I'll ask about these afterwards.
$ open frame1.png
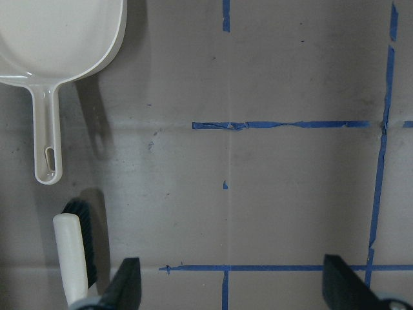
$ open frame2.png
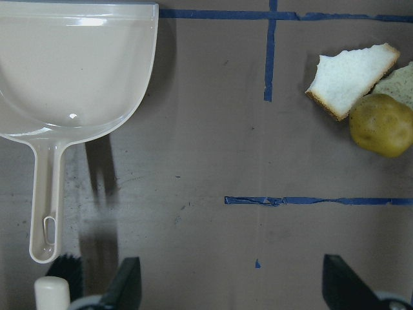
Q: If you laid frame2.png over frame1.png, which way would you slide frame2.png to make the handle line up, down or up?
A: Up
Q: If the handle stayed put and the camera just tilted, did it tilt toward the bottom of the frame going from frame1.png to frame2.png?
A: No
